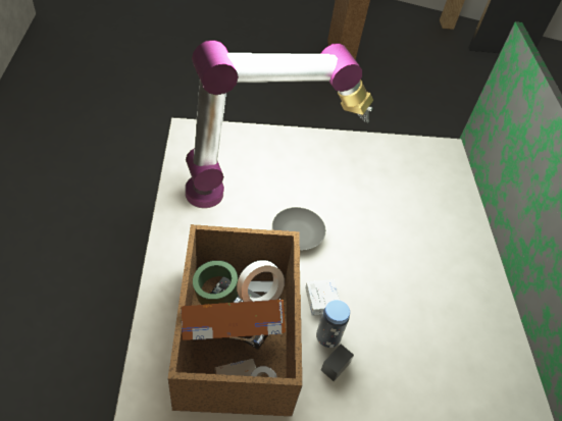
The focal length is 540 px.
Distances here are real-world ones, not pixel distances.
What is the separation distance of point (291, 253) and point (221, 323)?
297 mm

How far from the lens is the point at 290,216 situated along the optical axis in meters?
1.528

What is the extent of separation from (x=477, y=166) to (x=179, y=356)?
44.13 inches

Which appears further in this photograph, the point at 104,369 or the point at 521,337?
the point at 104,369

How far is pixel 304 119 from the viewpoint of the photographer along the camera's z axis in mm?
2907

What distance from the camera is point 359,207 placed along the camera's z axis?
1597 millimetres

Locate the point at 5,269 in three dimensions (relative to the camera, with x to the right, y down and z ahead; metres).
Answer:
(-1.093, 0.235, 2.122)

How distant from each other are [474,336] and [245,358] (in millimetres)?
577

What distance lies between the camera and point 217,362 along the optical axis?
4.052 ft

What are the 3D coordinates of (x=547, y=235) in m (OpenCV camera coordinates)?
(0.640, 0.061, 1.308)

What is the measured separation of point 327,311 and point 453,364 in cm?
35.2

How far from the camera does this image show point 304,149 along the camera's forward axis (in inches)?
68.32

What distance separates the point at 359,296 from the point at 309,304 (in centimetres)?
13.8

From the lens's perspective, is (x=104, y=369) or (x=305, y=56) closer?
(x=305, y=56)

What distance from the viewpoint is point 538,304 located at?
132.8cm

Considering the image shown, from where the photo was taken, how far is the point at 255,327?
108.5cm

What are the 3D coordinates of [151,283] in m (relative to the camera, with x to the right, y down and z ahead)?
(-0.327, 0.185, 1.354)

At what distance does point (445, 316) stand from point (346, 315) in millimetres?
328

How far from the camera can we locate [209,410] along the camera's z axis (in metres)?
1.153

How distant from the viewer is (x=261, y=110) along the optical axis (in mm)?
2920
